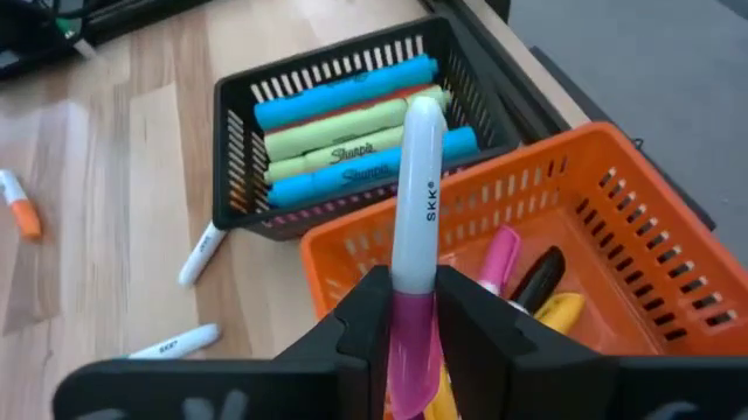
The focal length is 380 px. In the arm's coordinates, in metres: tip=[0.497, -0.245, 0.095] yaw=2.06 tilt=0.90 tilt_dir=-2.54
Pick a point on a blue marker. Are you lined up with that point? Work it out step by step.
Blue marker: pixel (325, 98)
Where the gripper would land, going straight down: (411, 275)
Offset right in the image ≈ -0.052 m
Offset up in the image ≈ 0.145 m
Image right, in the arm's axes = (cos(yaw), sin(yaw)) = (cos(2.06), sin(2.06)) = (-0.470, 0.883)
Image up, in the arm's axes = (-sin(yaw), cos(yaw)) = (-0.883, -0.470)
Move = offset right × image right + offset up × image up = -0.052 × (-0.470, 0.883) + 0.145 × (-0.883, -0.470) = (-0.104, -0.114) m
Goal = tip + move = (0.497, -0.245) + (-0.104, -0.114) = (0.393, -0.359) m
Length of the move = √((-0.104)² + (-0.114)²) = 0.154 m
Lined up (within 0.02 m)? 0.154 ≥ 0.02, so no
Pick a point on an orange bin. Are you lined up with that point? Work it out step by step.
Orange bin: pixel (573, 188)
Where the gripper would land, going straight down: (411, 275)
Offset right in the image ≈ 0.084 m
Offset up in the image ≈ 0.073 m
Image right, in the arm's axes = (cos(yaw), sin(yaw)) = (cos(2.06), sin(2.06)) = (-0.470, 0.883)
Image up, in the arm's axes = (-sin(yaw), cos(yaw)) = (-0.883, -0.470)
Move = offset right × image right + offset up × image up = 0.084 × (-0.470, 0.883) + 0.073 × (-0.883, -0.470) = (-0.104, 0.040) m
Goal = tip + move = (0.497, -0.245) + (-0.104, 0.040) = (0.393, -0.205) m
Length of the move = √((-0.104)² + 0.040²) = 0.111 m
Lined up (within 0.02 m)? 0.111 ≥ 0.02, so no
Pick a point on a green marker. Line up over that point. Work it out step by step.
Green marker: pixel (333, 130)
Where the gripper would land, going straight down: (411, 275)
Offset right in the image ≈ -0.048 m
Offset up in the image ≈ 0.129 m
Image right, in the arm's axes = (cos(yaw), sin(yaw)) = (cos(2.06), sin(2.06)) = (-0.470, 0.883)
Image up, in the arm's axes = (-sin(yaw), cos(yaw)) = (-0.883, -0.470)
Move = offset right × image right + offset up × image up = -0.048 × (-0.470, 0.883) + 0.129 × (-0.883, -0.470) = (-0.091, -0.103) m
Goal = tip + move = (0.497, -0.245) + (-0.091, -0.103) = (0.406, -0.348) m
Length of the move = √((-0.091)² + (-0.103)²) = 0.137 m
Lined up before moving (within 0.02 m)? 0.137 ≥ 0.02, so no
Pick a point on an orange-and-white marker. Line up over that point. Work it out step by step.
Orange-and-white marker: pixel (21, 208)
Where the gripper would land, going straight down: (411, 275)
Offset right in the image ≈ -0.288 m
Offset up in the image ≈ 0.104 m
Image right, in the arm's axes = (cos(yaw), sin(yaw)) = (cos(2.06), sin(2.06)) = (-0.470, 0.883)
Image up, in the arm's axes = (-sin(yaw), cos(yaw)) = (-0.883, -0.470)
Move = offset right × image right + offset up × image up = -0.288 × (-0.470, 0.883) + 0.104 × (-0.883, -0.470) = (0.044, -0.303) m
Goal = tip + move = (0.497, -0.245) + (0.044, -0.303) = (0.541, -0.548) m
Length of the move = √(0.044² + (-0.303)²) = 0.306 m
Lined up before moving (within 0.02 m)? 0.306 ≥ 0.02, so no
